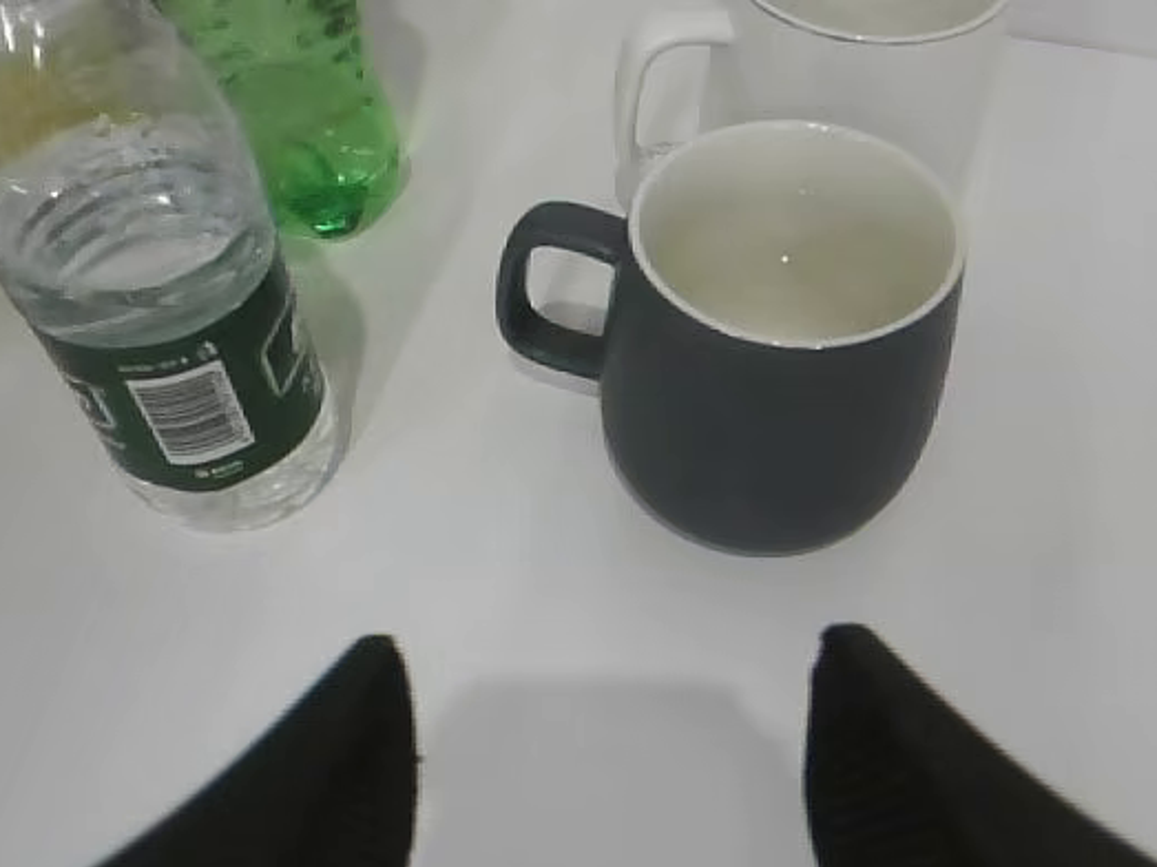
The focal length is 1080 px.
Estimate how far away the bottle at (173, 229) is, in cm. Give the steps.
Real size ≈ 5.3 cm
Edge pixels: (12, 299), (263, 192)
Size in the image = √((263 − 12)² + (299 − 192)²) = 273 px
Distance from the camera = focal length × real size ÷ size in the image = 1080 × 5.3 ÷ 273 = 21.0 cm
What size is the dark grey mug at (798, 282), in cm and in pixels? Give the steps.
Real size ≈ 10.0 cm
Edge pixels: (608, 441), (929, 174)
Size in the image = √((929 − 608)² + (441 − 174)²) = 418 px
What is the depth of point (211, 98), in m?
0.217
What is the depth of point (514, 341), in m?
0.295
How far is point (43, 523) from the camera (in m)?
0.287
